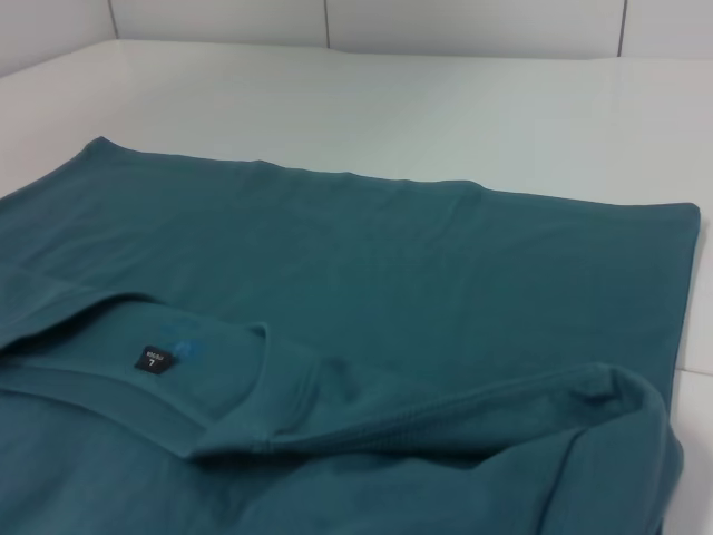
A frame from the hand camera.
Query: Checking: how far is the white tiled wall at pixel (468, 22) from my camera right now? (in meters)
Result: Its depth is about 0.868 meters.
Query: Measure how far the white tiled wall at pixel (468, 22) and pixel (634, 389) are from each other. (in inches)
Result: Somewhere around 27.1 inches.
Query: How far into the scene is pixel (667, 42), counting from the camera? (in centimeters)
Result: Pixel (667, 42) sits about 79.5 centimeters away.
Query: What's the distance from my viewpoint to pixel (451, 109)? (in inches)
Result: 27.9 inches.
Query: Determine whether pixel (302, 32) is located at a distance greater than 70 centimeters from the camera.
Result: yes
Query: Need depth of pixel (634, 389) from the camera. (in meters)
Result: Maybe 0.285 meters.
